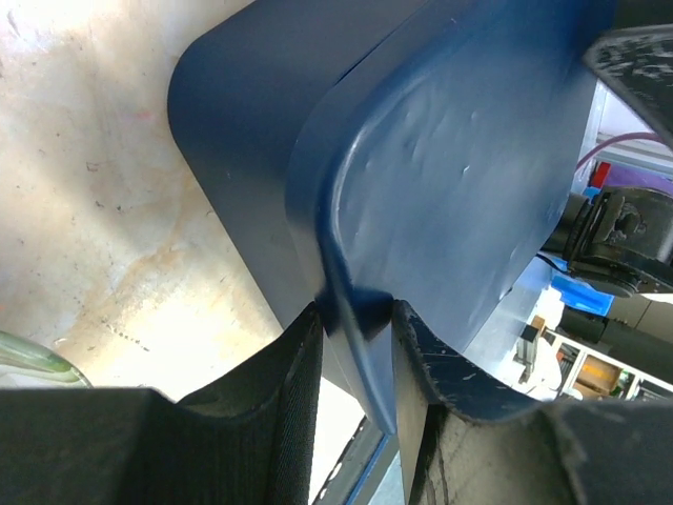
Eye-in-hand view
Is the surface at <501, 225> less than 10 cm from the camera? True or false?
False
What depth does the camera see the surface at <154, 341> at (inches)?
Approximately 6.2 in.
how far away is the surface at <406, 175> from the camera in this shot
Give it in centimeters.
About 11.6 cm from the camera.
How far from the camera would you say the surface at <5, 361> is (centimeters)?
Approximately 11.1 cm.
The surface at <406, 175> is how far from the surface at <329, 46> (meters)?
Close to 0.036 m.
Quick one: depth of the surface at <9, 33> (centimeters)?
Looks like 9.5 cm.
